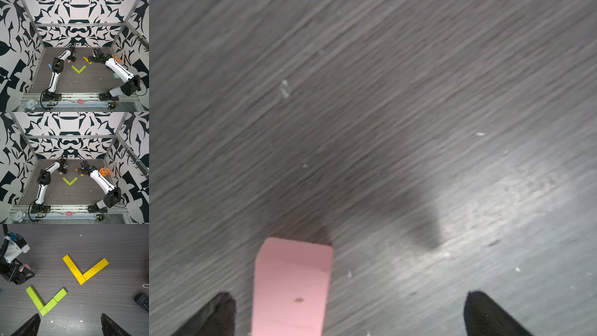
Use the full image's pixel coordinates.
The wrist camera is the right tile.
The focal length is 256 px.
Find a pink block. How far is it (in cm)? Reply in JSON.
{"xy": [289, 316], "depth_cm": 9.7}
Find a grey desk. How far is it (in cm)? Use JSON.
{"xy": [329, 63], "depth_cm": 8.9}
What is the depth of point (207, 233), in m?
0.108
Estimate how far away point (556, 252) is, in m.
0.109
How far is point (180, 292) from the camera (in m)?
0.116
